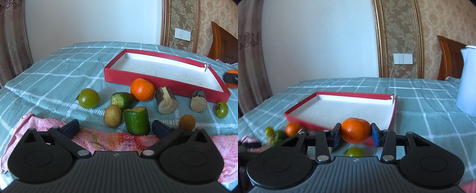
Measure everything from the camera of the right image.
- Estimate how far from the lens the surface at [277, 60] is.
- It's 90.2 cm away.
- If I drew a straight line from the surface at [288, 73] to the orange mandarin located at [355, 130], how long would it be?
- About 112.9 cm.
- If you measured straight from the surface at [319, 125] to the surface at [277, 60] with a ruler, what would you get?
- Close to 106.0 cm.
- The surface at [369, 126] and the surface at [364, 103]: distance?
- The distance is about 25.3 cm.
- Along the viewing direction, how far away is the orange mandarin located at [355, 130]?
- It's roughly 11.6 cm from the lens.
